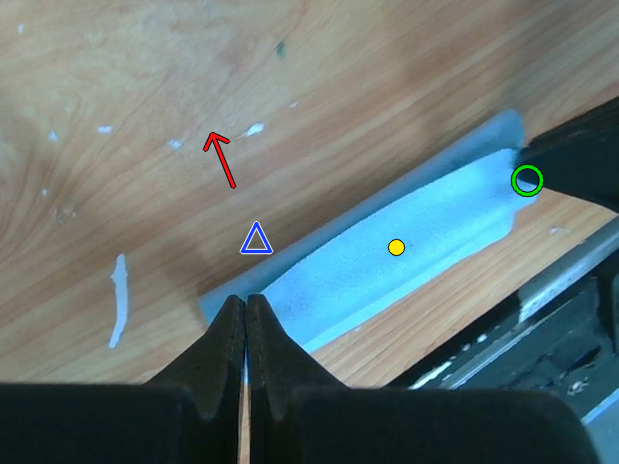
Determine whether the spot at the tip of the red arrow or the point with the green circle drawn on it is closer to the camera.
the spot at the tip of the red arrow
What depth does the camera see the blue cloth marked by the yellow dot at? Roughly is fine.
18 centimeters
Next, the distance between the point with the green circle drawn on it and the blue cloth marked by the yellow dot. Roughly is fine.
5 centimeters
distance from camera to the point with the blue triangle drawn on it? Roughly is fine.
17 centimeters
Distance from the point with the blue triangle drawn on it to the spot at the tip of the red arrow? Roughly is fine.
4 centimeters
